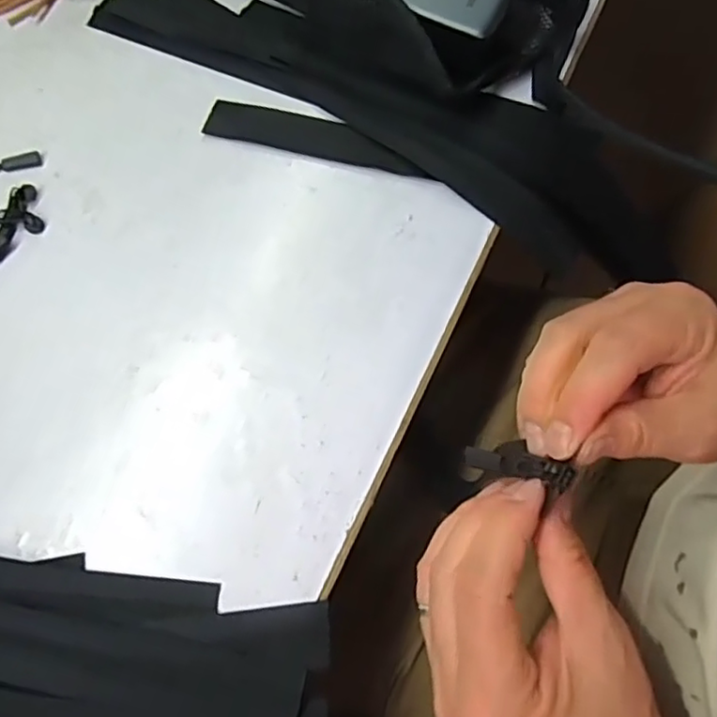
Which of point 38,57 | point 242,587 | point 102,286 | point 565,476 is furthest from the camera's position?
point 38,57

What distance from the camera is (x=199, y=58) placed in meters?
0.40

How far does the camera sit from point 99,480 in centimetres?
33.2

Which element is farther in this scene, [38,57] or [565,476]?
[38,57]

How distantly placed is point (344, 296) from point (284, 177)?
0.09m

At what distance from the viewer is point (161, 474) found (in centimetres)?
33.2

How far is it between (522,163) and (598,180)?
5.0cm

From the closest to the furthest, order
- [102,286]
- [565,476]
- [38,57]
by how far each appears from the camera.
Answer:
1. [565,476]
2. [102,286]
3. [38,57]

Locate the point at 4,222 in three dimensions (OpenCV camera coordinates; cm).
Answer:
(-22.1, -8.5, 36.2)

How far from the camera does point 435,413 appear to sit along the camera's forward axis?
48.1 cm

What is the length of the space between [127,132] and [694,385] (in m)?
0.36

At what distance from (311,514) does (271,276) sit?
140 millimetres

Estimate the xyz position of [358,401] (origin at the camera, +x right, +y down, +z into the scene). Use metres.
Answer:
(-0.001, 0.022, 0.345)

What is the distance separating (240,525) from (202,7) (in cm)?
35.7

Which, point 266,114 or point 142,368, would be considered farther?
point 266,114

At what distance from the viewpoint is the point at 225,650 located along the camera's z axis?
11.97 inches

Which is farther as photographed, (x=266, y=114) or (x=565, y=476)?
(x=266, y=114)

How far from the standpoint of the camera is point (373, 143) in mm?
379

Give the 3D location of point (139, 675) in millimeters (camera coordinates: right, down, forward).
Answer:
(-104, 147, 299)

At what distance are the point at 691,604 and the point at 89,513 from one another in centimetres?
31.0

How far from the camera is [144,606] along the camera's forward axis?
312mm

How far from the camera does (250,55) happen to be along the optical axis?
15.58 inches

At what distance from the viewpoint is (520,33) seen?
40.0cm
